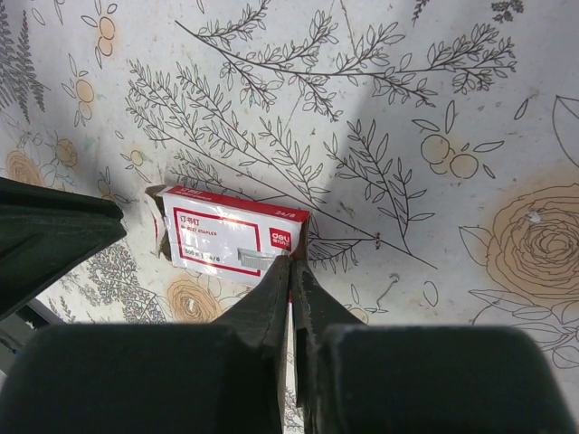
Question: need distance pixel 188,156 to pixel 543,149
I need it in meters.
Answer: 0.135 m.

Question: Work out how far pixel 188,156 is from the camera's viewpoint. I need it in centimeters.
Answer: 16.2 cm.

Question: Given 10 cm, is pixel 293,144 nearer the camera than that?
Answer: No.

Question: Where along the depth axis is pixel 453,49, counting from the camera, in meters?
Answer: 0.103 m.

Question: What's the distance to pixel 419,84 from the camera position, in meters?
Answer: 0.110 m.

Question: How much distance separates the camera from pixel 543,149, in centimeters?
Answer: 10.2 cm.

